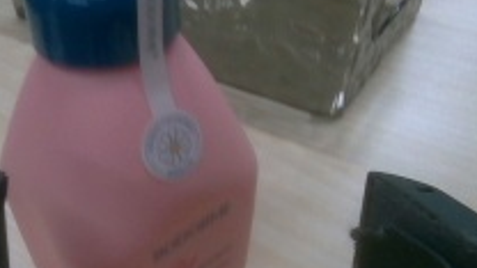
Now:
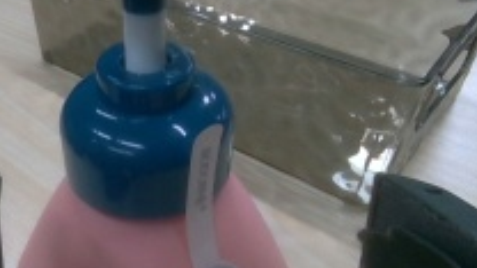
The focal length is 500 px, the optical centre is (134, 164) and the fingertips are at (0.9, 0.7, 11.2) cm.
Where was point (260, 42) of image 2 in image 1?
out of view
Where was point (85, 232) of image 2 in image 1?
[56, 94]
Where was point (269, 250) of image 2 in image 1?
[223, 111]
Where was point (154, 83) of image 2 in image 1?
out of view
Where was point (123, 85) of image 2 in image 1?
out of view
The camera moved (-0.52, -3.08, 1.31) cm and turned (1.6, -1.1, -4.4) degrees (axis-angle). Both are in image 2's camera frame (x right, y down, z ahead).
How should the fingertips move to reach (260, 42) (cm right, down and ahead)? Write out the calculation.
Same point in image 1: out of view, so can't triangulate
Depth by eye ≈ 23.2 cm
Right of the camera = (x - centre x) · depth / focal length = (260 - 134) · 23.2 / 500 = 5.8 cm
Down from the camera = (y - centre y) · depth / focal length = (42 - 164) · 23.2 / 500 = -5.7 cm
Offset = (right, down, depth) - fingertips = (5.8, -5.7, 23.2) - (0.9, 0.7, 11.2) = (4.9, -6.4, 12.0) cm
Between the fingers? no
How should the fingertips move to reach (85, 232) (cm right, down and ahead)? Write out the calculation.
Same point in image 1: (56, 94)
Lens distortion: small
Without the rotation = (56, 94) rotated by (-1.6, 1.1, 4.4) degrees = (71, 103)
Disparity in y = 103 - 232 = -129 px
Pixels from centre = 103 - 164 = -61 px
Depth = (focal length · move down - pixels from centre · move ahead) / disparity = (500 · (-3.08) - (-61) · 1.31) / (-129) = (-1540 - (-79.91)) / (-129) = -1460.09 / (-129) = 11.3 cm
Right of the camera = (x - centre x) · depth / focal length = (85 - 134) · 11.3 / 500 = -1.1 cm
Down from the camera = (y - centre y) · depth / focal length = (232 - 164) · 11.3 / 500 = 1.5 cm
Offset = (right, down, depth) - fingertips = (-1.1, 1.5, 11.3) - (0.9, 0.7, 11.2) = (-2.0, 0.8, 0.1) cm
Between the fingers? yes
